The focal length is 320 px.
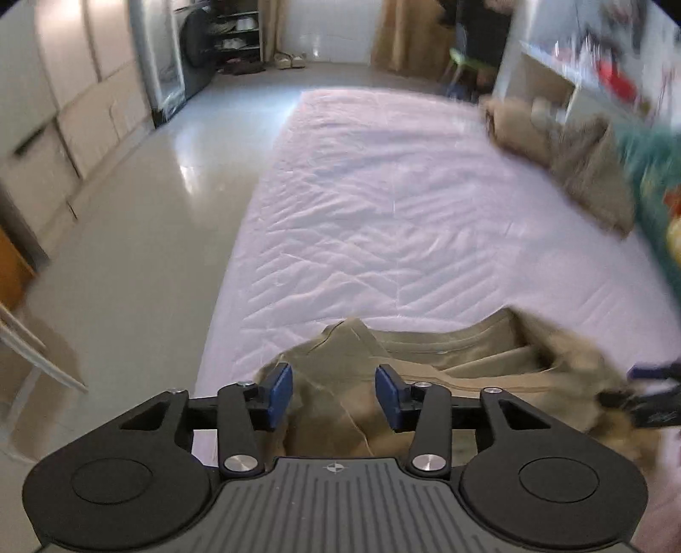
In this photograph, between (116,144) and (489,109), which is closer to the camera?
(489,109)

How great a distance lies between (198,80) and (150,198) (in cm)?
133.8

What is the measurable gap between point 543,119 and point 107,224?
1.456 meters

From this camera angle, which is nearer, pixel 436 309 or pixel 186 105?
pixel 436 309

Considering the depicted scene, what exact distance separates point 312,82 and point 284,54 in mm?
708

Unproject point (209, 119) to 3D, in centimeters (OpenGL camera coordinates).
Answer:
(-73.6, 98.6, -152.1)

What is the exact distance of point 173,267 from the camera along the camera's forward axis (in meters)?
0.930

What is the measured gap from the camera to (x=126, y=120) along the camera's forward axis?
47.55 inches

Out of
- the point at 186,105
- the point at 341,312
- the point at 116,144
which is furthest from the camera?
the point at 186,105

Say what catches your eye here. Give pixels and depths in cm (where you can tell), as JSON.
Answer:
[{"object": "shelf", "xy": [238, 32], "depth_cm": 197.3}, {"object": "white quilted bed", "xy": [383, 204], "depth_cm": 38.0}, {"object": "khaki garment", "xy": [433, 362]}]

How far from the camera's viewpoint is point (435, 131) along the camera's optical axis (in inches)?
19.80

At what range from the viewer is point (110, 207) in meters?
1.080

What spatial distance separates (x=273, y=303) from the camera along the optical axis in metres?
0.308

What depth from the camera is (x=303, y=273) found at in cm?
32.4

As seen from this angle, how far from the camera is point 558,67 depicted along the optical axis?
87.0 centimetres

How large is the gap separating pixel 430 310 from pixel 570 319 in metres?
0.199

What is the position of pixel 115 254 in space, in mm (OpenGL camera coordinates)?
(-812, 136, -944)

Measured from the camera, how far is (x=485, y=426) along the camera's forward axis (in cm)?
7.5
